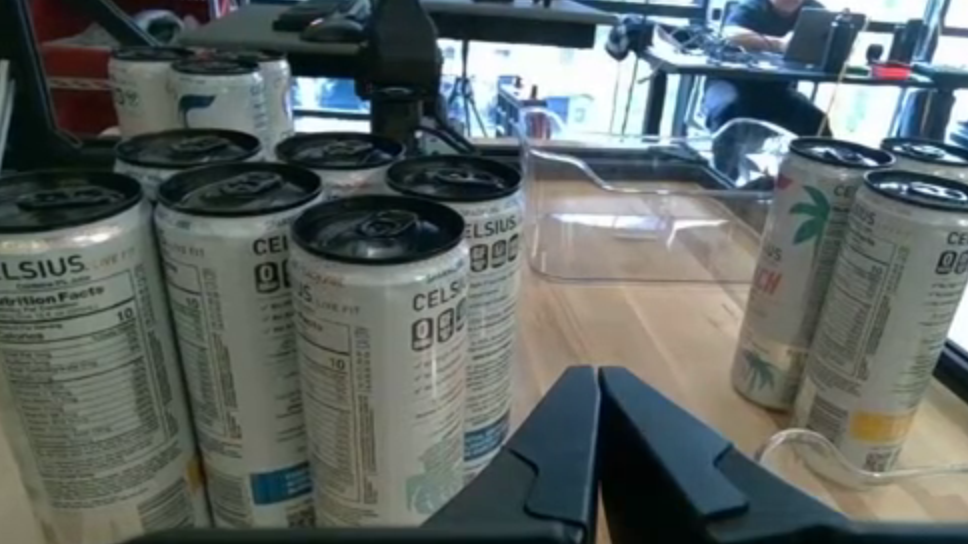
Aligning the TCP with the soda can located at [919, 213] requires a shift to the right.
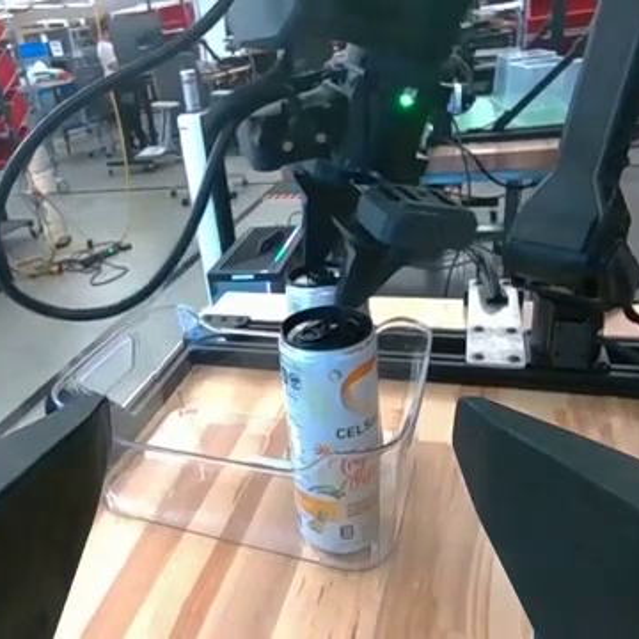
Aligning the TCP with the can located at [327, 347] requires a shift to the right.
